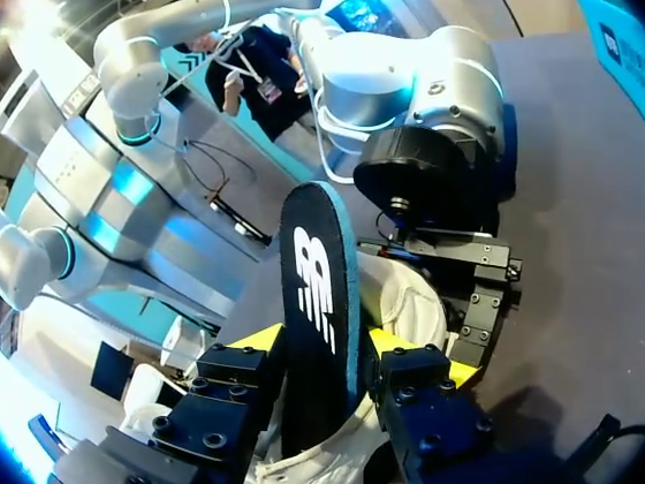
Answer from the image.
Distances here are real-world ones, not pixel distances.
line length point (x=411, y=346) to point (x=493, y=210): 180 millimetres.
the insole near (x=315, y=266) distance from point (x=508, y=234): 178 millimetres.
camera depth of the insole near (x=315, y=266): 101 millimetres.
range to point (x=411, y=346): 83 millimetres.
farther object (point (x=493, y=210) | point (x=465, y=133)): Point (x=493, y=210).
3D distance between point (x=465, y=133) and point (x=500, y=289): 118 millimetres.
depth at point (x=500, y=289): 114 millimetres.
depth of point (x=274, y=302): 350 millimetres.
